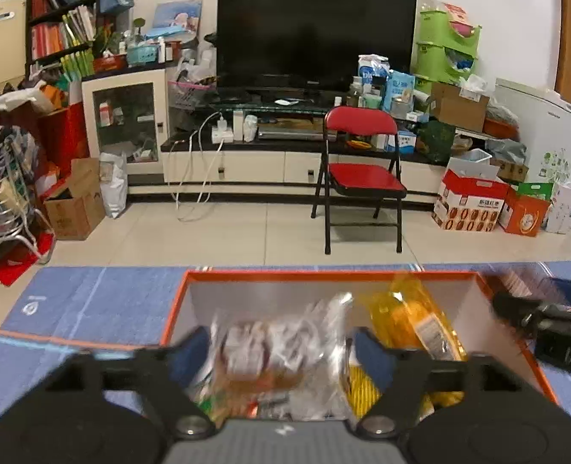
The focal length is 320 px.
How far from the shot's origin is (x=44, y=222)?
1.13m

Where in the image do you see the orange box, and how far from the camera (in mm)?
(507, 346), 213 mm

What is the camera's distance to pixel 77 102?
1.26 meters

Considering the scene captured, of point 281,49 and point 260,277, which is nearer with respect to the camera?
point 260,277

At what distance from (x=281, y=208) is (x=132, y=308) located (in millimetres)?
1141

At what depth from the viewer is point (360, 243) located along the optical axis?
1254mm

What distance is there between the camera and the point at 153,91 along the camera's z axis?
4.296ft

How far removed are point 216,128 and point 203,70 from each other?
34.1 cm

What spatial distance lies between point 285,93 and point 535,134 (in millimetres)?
1376

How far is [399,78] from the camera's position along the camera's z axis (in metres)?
1.31

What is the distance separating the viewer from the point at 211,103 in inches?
54.60

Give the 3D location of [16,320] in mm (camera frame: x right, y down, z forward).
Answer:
(-368, 110, 306)

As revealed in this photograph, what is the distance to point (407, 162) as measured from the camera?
136.5 cm

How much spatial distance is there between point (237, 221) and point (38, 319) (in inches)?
41.62

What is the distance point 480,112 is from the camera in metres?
1.35

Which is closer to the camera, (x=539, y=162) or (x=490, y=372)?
(x=490, y=372)

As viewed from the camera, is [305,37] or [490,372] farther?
[305,37]

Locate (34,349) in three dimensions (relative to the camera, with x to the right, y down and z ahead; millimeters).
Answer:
(-301, 133, 273)
